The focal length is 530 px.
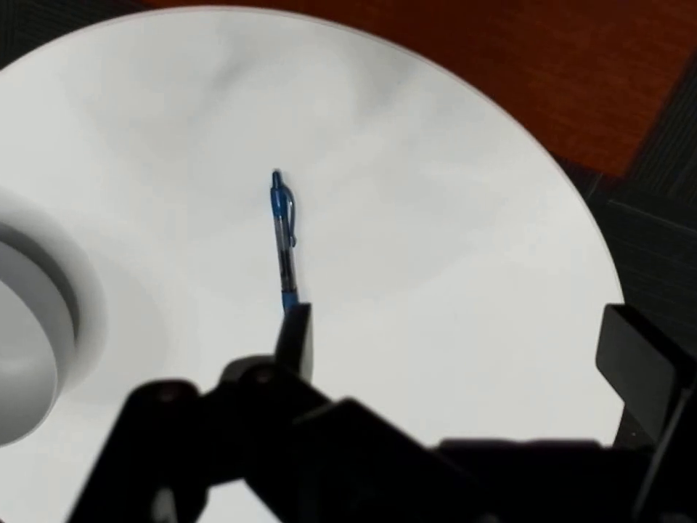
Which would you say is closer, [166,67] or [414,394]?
[166,67]

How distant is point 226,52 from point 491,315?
0.868ft

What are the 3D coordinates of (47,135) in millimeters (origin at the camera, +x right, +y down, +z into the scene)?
(-203, -85, 363)

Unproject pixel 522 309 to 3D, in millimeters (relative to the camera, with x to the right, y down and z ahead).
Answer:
(133, 37, 407)

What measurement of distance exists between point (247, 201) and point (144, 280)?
0.350ft

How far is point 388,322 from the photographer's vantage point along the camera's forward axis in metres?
0.42

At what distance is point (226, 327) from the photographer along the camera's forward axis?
1.400 ft

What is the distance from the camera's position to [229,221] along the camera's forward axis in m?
0.39

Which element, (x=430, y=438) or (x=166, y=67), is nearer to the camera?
(x=166, y=67)

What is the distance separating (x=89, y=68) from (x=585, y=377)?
1.402 ft

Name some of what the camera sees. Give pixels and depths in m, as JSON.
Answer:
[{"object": "pen", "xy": [284, 250], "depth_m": 0.386}]

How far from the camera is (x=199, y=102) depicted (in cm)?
34.9

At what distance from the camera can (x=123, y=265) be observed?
0.41 meters

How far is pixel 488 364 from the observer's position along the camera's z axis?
1.408 feet

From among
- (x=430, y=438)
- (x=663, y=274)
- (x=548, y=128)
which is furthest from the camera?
(x=663, y=274)

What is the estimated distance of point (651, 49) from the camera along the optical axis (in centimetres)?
106.5

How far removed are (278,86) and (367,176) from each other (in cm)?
8.3

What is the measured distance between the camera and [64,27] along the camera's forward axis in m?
1.14
